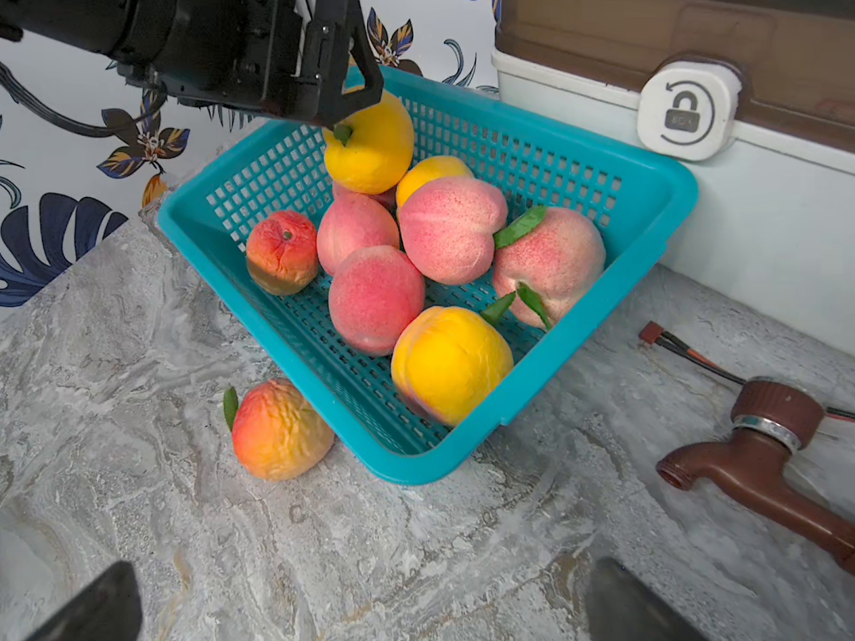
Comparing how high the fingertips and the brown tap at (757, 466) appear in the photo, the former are lower.
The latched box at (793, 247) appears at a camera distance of 272 millimetres.
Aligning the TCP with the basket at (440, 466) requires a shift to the right.
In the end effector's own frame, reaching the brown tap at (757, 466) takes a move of 217 millimetres right, 91 millimetres down and 135 millimetres forward.
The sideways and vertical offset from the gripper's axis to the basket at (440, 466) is 33 millimetres right and 66 millimetres down.
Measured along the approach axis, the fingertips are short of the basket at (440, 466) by 106 millimetres.
